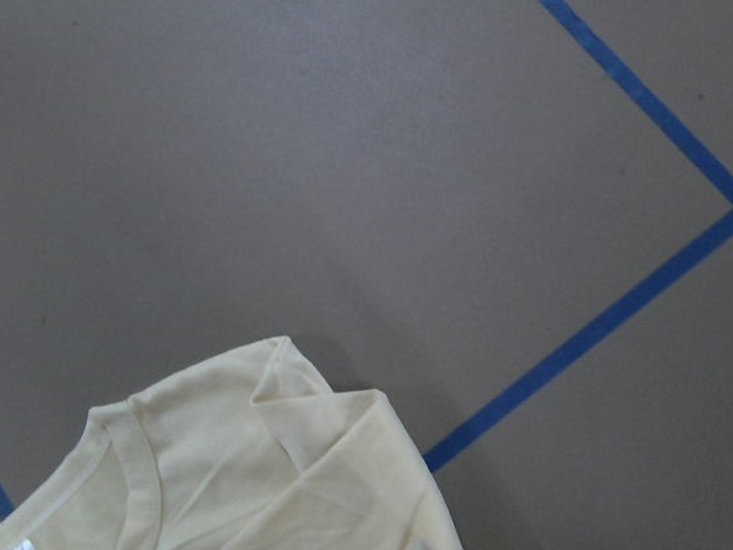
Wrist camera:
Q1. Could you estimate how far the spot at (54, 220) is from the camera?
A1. 0.345 m

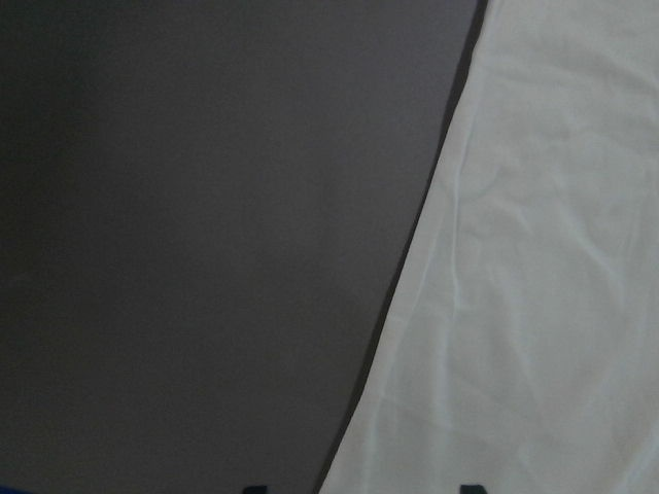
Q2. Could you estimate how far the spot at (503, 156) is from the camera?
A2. 0.205 m

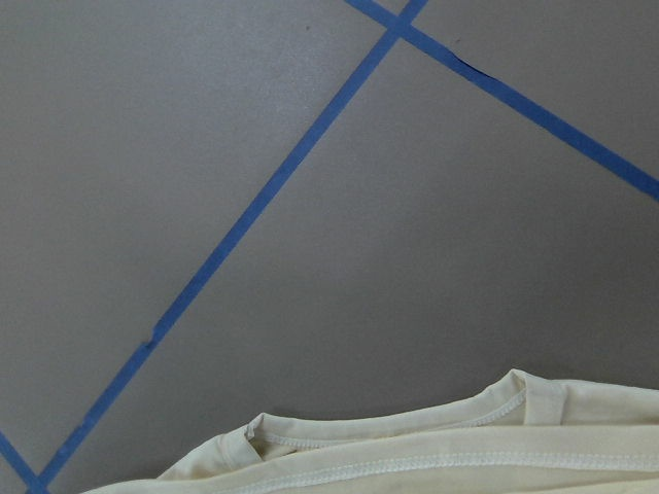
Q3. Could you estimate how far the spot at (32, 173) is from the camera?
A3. 0.360 m

